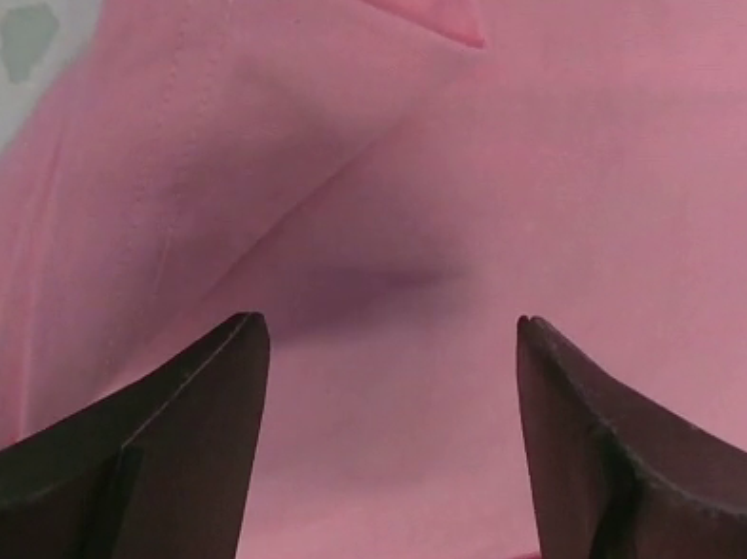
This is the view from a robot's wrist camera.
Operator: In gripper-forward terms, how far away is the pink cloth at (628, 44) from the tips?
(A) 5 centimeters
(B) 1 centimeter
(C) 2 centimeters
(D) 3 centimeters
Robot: (A) 5 centimeters
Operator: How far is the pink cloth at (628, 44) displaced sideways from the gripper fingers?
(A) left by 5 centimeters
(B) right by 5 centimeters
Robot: (B) right by 5 centimeters
